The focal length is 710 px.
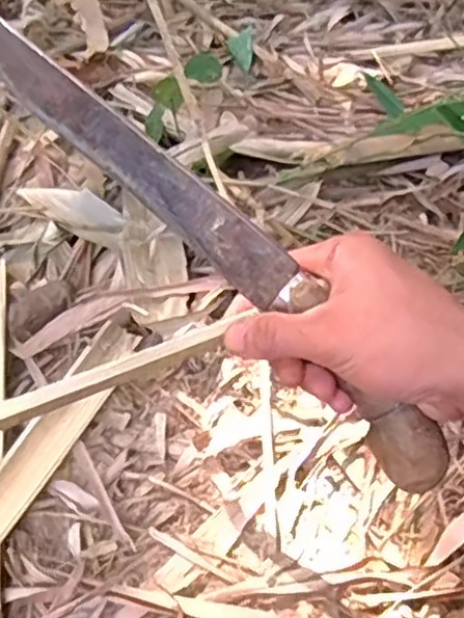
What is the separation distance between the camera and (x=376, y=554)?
65.9cm

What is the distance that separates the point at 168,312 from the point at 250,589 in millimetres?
279

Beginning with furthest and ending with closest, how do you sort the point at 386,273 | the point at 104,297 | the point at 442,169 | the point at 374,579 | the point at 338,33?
the point at 338,33 > the point at 442,169 > the point at 104,297 > the point at 374,579 > the point at 386,273

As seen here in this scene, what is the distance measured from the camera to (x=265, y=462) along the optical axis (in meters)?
0.68

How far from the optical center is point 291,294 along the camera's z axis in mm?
358

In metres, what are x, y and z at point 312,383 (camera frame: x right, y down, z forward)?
(0.041, 0.038, 0.360)

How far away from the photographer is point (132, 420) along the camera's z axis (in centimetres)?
74.0

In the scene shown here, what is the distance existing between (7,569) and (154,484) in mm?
159

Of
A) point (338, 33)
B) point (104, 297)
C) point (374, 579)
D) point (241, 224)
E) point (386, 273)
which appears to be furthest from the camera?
point (338, 33)

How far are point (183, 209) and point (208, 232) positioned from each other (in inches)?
0.74

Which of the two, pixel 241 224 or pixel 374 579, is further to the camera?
pixel 374 579

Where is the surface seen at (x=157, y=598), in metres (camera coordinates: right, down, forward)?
(-0.068, 0.264, 0.646)

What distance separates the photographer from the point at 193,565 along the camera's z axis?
0.67 metres

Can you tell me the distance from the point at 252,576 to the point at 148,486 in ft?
0.44

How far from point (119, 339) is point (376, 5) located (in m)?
1.08

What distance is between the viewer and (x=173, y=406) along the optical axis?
28.90 inches

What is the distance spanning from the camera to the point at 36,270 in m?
0.80

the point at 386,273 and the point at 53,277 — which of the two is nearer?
the point at 386,273

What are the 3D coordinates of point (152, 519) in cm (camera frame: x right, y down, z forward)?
(-7.9, 20.8, 69.9)

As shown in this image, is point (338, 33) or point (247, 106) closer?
point (247, 106)

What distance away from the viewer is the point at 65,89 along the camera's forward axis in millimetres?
397

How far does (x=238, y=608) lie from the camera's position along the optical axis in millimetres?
638

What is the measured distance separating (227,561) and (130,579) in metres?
0.10
